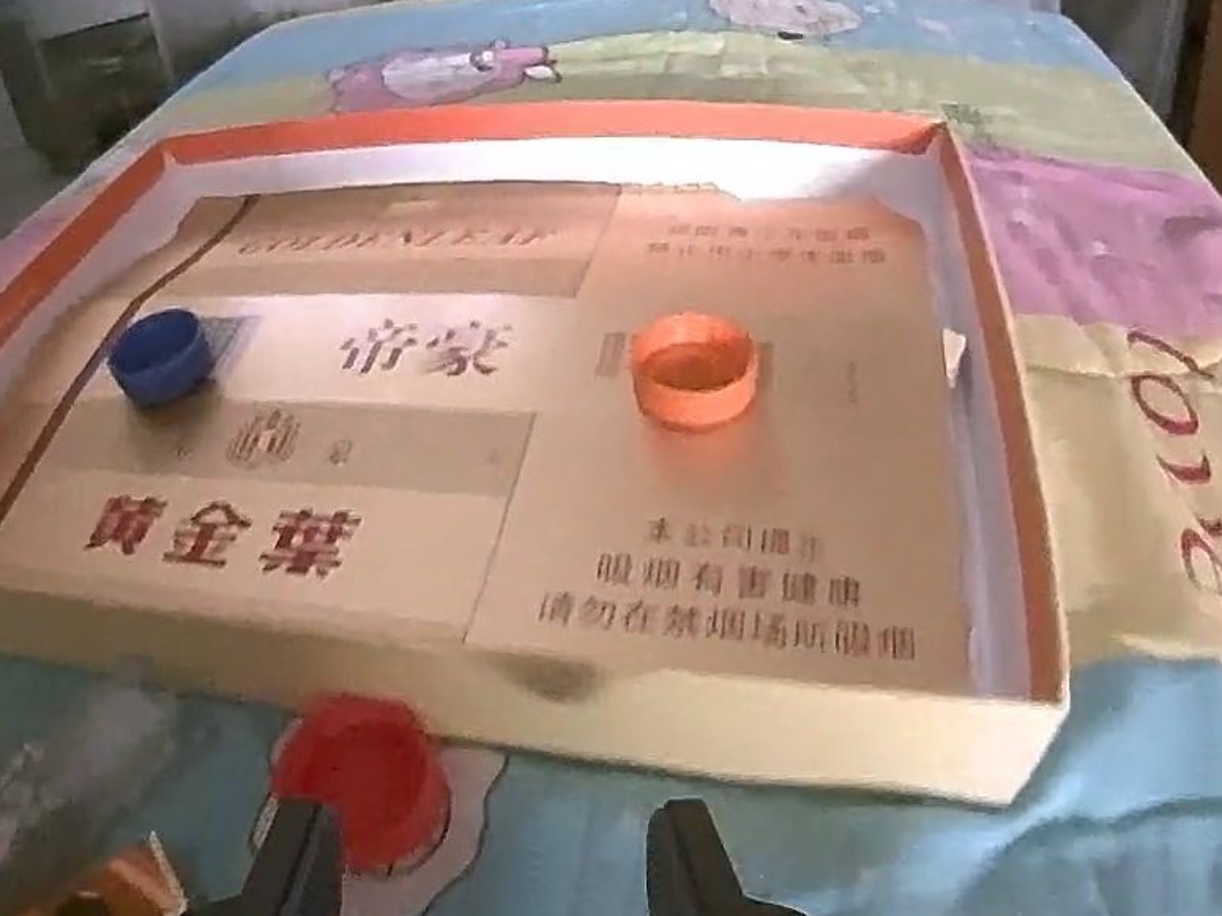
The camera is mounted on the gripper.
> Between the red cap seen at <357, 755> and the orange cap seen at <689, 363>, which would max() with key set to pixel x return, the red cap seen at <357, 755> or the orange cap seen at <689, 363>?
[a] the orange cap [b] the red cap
a
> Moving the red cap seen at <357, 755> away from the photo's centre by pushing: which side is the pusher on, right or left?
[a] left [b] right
b
